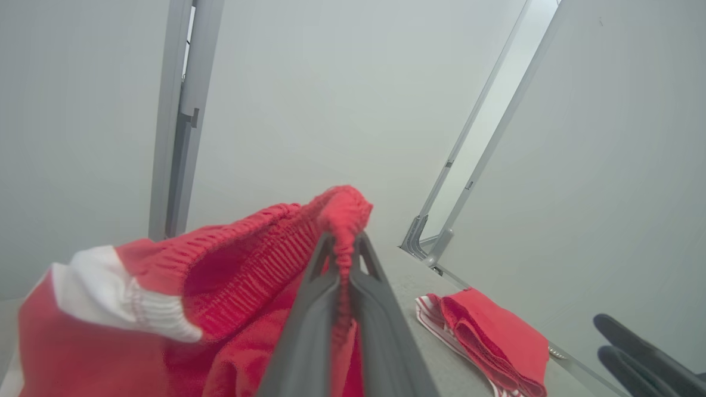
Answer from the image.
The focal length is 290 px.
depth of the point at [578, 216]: 91.1 centimetres
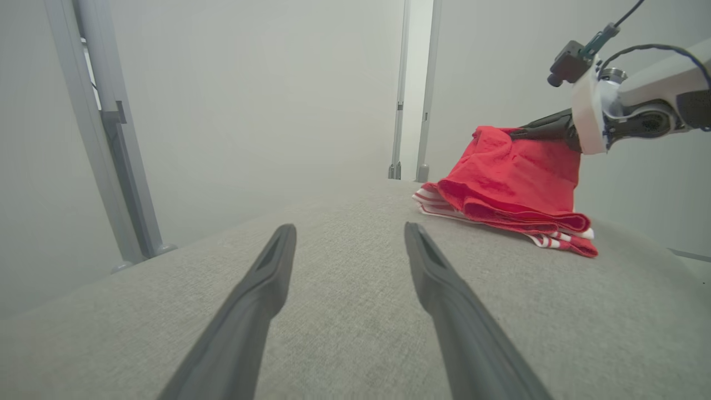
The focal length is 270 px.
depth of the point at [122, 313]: 17.6 centimetres
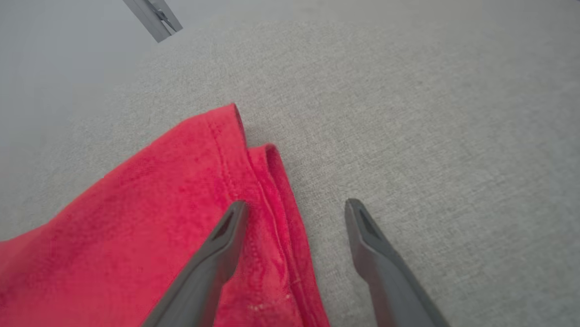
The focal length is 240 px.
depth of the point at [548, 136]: 10.2 centimetres
